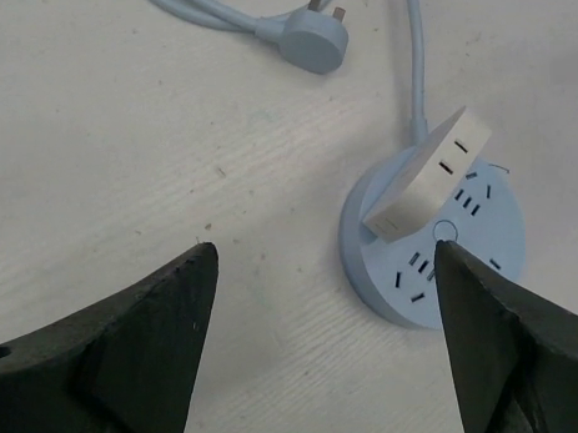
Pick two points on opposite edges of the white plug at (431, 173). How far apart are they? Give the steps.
Physical span ~ 6.9 cm
Edge pixels: (382, 239), (475, 117)
Span in pixels = sqrt((475 - 382)**2 + (239 - 117)**2) = 153 px
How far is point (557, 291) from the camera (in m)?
0.307
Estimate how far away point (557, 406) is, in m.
0.066
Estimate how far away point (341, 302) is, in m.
0.260
